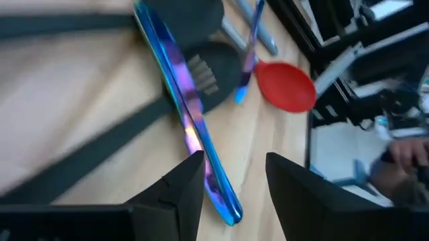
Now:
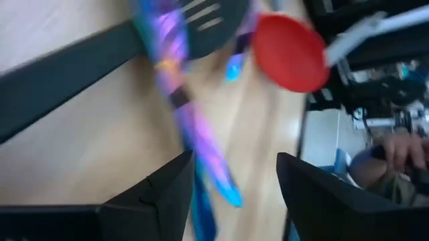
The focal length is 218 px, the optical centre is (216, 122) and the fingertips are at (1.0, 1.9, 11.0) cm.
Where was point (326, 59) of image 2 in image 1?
[315, 87]
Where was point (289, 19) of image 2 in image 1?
[284, 63]
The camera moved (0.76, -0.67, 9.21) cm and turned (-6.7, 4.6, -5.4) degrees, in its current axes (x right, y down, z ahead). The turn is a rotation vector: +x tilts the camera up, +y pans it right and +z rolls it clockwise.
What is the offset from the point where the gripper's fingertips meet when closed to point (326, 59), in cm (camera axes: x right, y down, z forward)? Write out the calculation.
Match in image 1: (315, 87)
Lens distortion: small
With the camera's turn undone = (315, 87) rotated by (6.7, -4.6, 5.4) degrees = (301, 71)
Disparity in x = 301 - 326 = -25 px
Pixels from centre = 301 - 216 = 85 px
Depth = (focal length × move right - pixels from centre × move ahead) / disparity = (218 × 0.76 - 85 × 9.21) / (-25) = (165.68 - 782.85) / (-25) = -617.17 / (-25) = 24.7 cm
Right of the camera ≈ 12.6 cm
Down from the camera ≈ -7.2 cm
From the fingertips = (right, down, depth) - fingertips = (12.6, -7.2, 24.7) - (1.0, 1.9, 11.0) = (11.6, -9.1, 13.7) cm
If I closed now, would that point be between the fingertips? no
